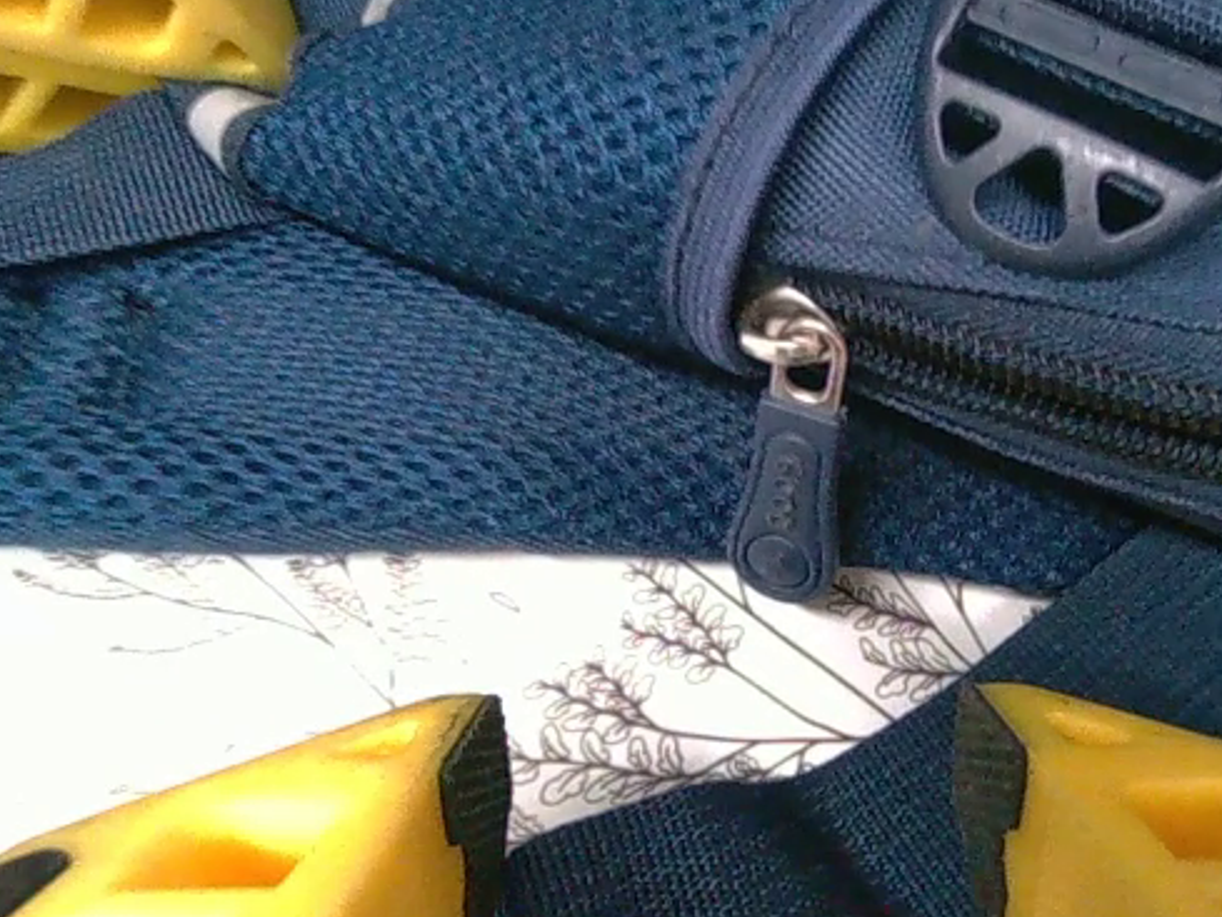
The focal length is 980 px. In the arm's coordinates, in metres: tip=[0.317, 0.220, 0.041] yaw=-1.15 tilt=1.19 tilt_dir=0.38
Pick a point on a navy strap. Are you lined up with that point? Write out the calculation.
Navy strap: pixel (128, 183)
Where the gripper would land if it went straight down: (715, 814)
Offset right in the image ≈ -0.082 m
Offset up in the image ≈ 0.069 m
Image right, in the arm's axes = (cos(yaw), sin(yaw)) = (cos(-1.15), sin(-1.15)) = (0.408, -0.913)
Image up, in the arm's axes = (-sin(yaw), cos(yaw)) = (0.913, 0.408)
Move = offset right × image right + offset up × image up = -0.082 × (0.408, -0.913) + 0.069 × (0.913, 0.408) = (0.030, 0.103) m
Goal = tip + move = (0.317, 0.220) + (0.030, 0.103) = (0.347, 0.323) m
Length of the move = √(0.030² + 0.103²) = 0.107 m
Lined up (within 0.02 m)? 0.107 ≥ 0.02, so no
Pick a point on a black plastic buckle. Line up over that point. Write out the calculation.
Black plastic buckle: pixel (1105, 178)
Where the gripper would land if it went straight down: (715, 814)
Offset right in the image ≈ 0.031 m
Offset up in the image ≈ 0.039 m
Image right, in the arm's axes = (cos(yaw), sin(yaw)) = (cos(-1.15), sin(-1.15)) = (0.408, -0.913)
Image up, in the arm's axes = (-sin(yaw), cos(yaw)) = (0.913, 0.408)
Move = offset right × image right + offset up × image up = 0.031 × (0.408, -0.913) + 0.039 × (0.913, 0.408) = (0.048, -0.012) m
Goal = tip + move = (0.317, 0.220) + (0.048, -0.012) = (0.365, 0.208) m
Length of the move = √(0.048² + (-0.012)²) = 0.049 m
Lined up before moving (within 0.02 m)? 0.049 ≥ 0.02, so no
